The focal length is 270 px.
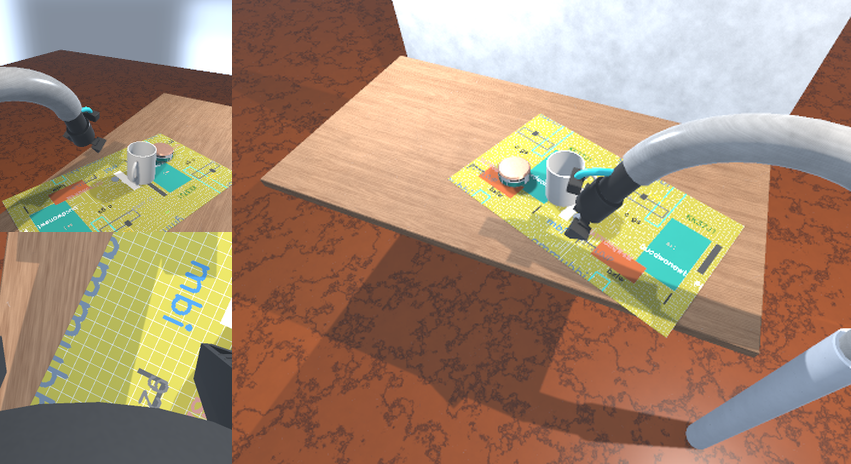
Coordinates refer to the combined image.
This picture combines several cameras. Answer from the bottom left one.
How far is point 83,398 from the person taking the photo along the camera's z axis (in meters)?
0.196

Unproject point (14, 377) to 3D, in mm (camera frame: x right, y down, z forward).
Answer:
(-77, 23, 199)

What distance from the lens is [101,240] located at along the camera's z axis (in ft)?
0.647

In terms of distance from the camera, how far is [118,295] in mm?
195

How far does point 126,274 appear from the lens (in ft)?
0.641

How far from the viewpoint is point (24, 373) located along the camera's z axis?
0.199 m

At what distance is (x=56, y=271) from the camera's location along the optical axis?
19.8cm

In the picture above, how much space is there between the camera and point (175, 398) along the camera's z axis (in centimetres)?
19.4

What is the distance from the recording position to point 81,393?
0.196 meters

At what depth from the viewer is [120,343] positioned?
0.195m
